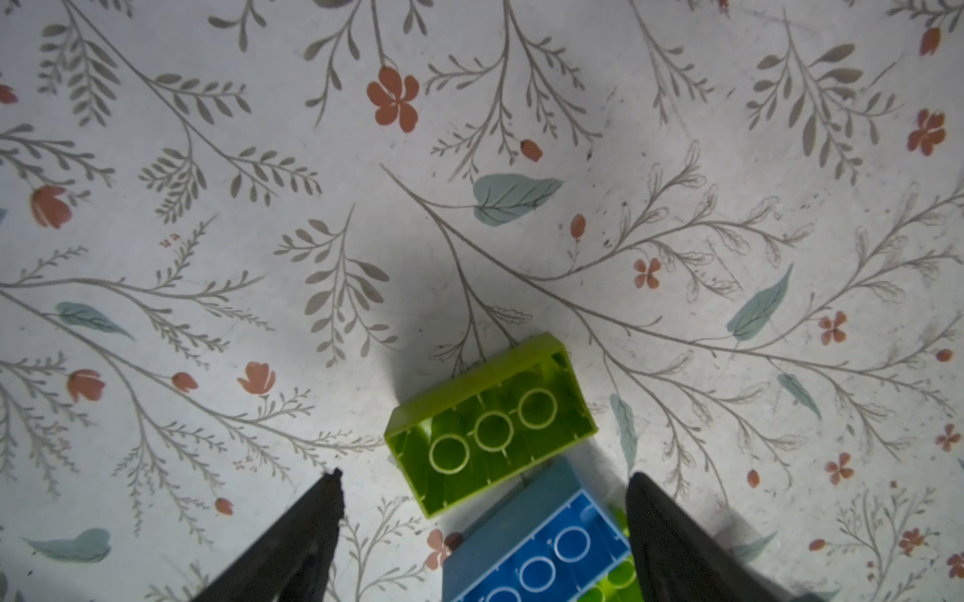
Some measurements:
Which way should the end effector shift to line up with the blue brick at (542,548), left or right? It's right for the blue brick at (542,548).
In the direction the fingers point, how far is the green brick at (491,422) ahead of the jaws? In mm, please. Around 24 mm to go.
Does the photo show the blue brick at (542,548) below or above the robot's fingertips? The blue brick at (542,548) appears below the robot's fingertips in the photo.
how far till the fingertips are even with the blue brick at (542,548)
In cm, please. Looks like 0.9 cm.
